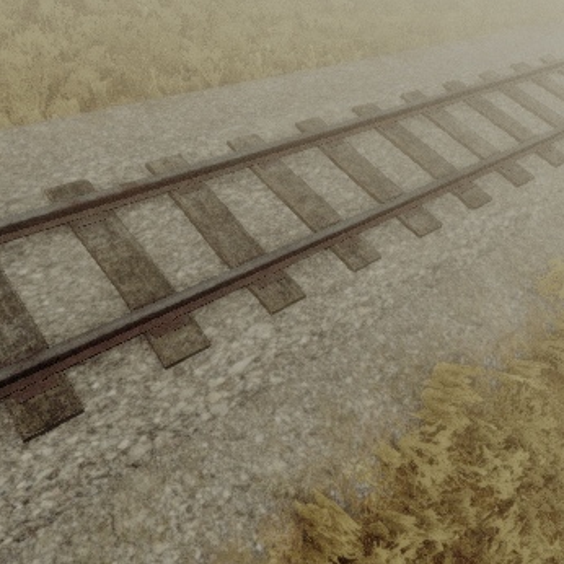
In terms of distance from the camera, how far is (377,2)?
11523 mm

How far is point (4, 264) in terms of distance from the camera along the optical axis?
515cm

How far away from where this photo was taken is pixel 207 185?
621 centimetres

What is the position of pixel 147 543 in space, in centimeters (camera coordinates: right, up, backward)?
(-90, -183, -392)

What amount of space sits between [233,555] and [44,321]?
2.48 metres

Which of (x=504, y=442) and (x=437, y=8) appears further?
(x=437, y=8)

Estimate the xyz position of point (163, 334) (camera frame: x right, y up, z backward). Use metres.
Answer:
(-0.98, -0.45, -4.77)

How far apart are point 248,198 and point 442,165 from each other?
2.86 m

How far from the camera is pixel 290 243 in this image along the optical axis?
5.44 m

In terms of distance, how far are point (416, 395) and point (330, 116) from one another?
14.5 ft

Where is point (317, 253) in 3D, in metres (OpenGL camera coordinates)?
(0.42, 0.32, -5.71)

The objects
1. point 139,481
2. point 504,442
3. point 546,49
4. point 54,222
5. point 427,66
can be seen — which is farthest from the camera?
point 546,49

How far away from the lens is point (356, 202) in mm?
6363

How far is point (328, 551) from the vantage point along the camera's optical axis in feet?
13.2

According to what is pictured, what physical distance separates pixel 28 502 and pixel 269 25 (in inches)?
340

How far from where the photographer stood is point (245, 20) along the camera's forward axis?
10.1m

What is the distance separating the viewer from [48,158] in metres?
6.37

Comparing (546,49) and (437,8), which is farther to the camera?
(437,8)

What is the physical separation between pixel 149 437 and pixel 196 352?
0.78 m

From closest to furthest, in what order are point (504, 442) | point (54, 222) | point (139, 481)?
point (139, 481)
point (504, 442)
point (54, 222)

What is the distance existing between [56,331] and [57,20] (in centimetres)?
679

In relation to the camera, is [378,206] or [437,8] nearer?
[378,206]

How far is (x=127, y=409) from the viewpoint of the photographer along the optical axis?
4383 millimetres
